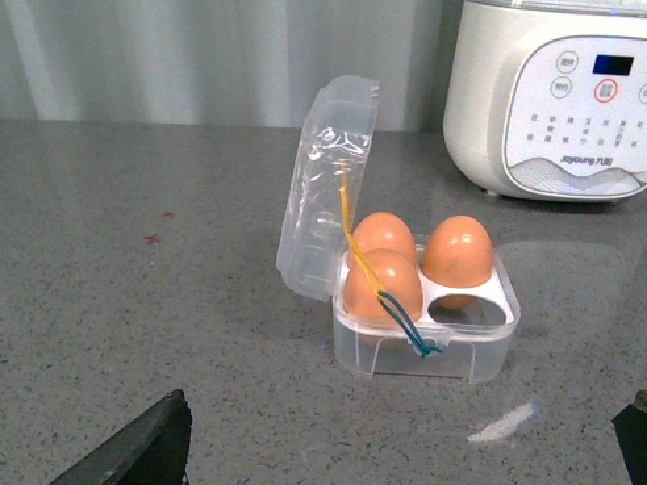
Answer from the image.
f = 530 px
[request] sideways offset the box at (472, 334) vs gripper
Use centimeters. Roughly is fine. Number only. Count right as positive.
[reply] 5
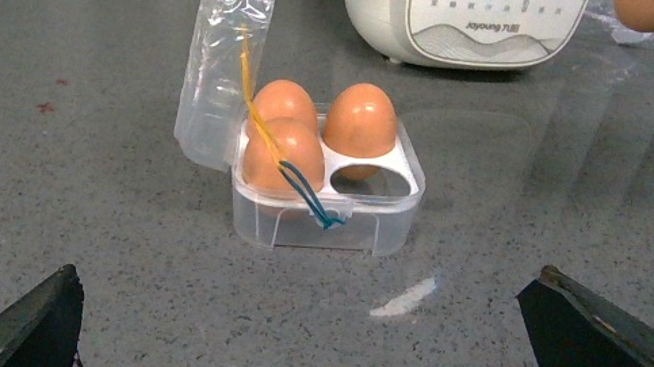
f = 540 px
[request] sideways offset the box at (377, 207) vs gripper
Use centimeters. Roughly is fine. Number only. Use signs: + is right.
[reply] 5
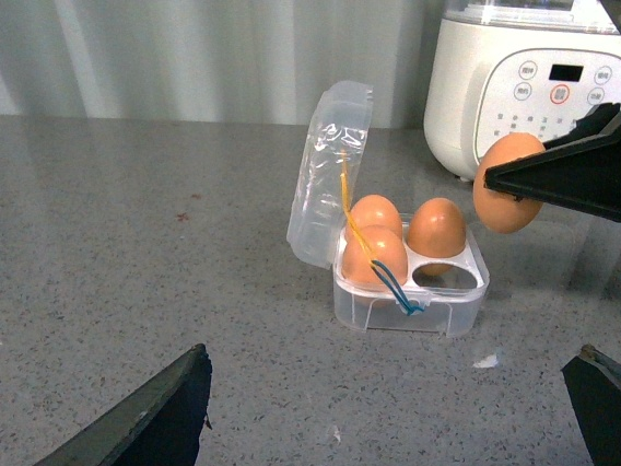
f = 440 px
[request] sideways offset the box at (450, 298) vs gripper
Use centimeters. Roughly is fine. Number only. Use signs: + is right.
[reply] 5
